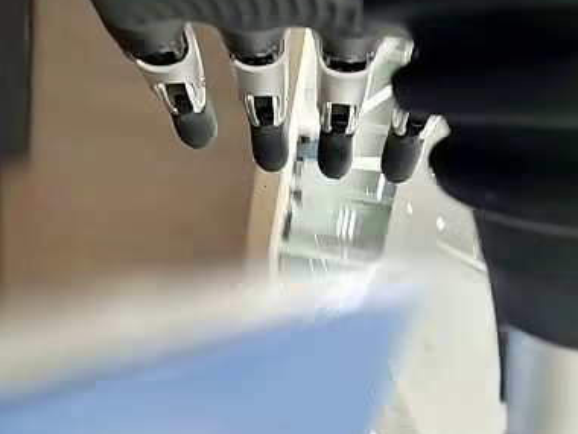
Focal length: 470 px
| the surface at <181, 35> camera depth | 5 inches |
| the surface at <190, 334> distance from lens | 6 inches |
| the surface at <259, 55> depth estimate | 6 inches |
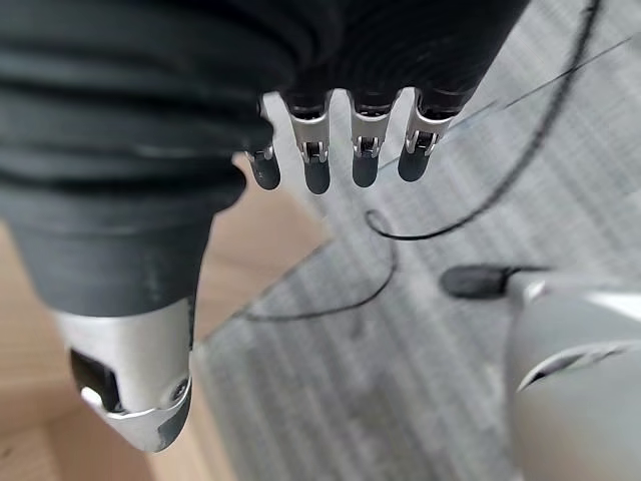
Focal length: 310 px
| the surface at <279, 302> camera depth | 26 inches |
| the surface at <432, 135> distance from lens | 6 inches |
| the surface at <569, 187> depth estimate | 22 inches |
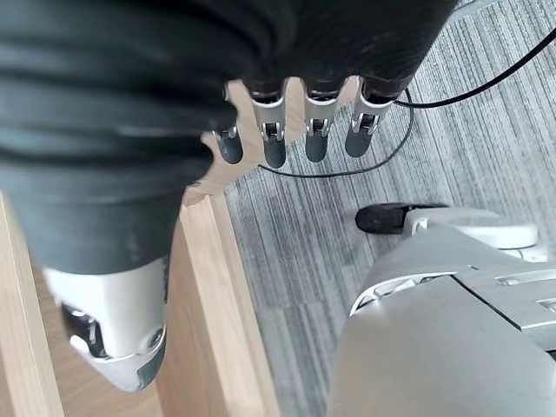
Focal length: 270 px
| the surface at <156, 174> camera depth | 2 inches |
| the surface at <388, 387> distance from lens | 4 inches |
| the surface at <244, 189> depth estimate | 30 inches |
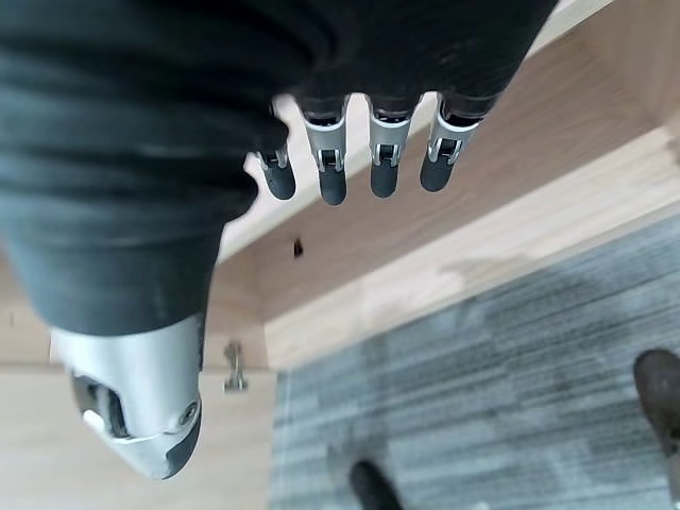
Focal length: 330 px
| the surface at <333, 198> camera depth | 7 inches |
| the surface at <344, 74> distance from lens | 3 inches |
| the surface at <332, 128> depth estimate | 5 inches |
